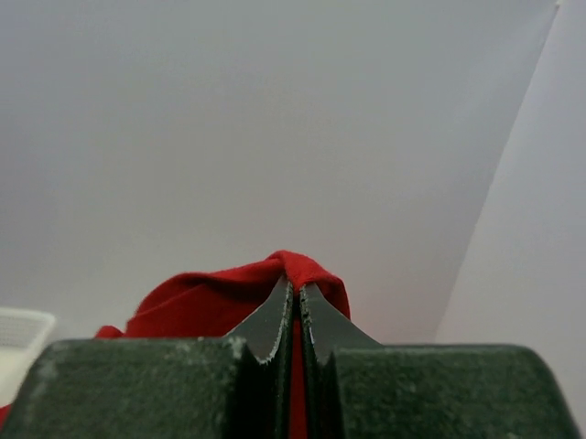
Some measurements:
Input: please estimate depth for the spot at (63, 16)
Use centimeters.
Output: 61.8 cm.
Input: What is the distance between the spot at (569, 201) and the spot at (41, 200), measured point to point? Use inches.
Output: 38.8 in.
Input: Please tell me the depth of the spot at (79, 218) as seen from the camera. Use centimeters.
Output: 78.2 cm.
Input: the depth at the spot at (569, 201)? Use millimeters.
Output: 519 mm.
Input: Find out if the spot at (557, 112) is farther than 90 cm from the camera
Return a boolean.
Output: False
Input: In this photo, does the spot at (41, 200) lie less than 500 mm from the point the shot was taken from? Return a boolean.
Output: False
